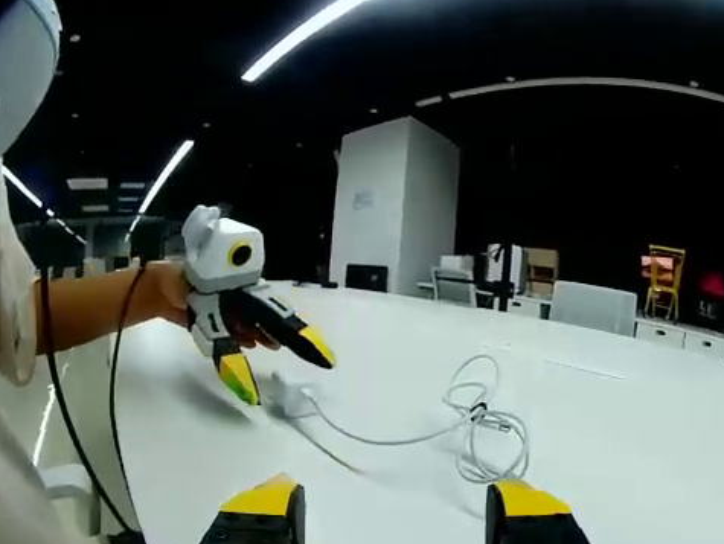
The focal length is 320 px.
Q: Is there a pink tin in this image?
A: No.
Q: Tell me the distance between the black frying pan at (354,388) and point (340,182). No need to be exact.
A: I'd need a view that shows the black frying pan, and this one doesn't.
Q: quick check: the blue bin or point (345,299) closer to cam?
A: I don't see any blue bin in this image.
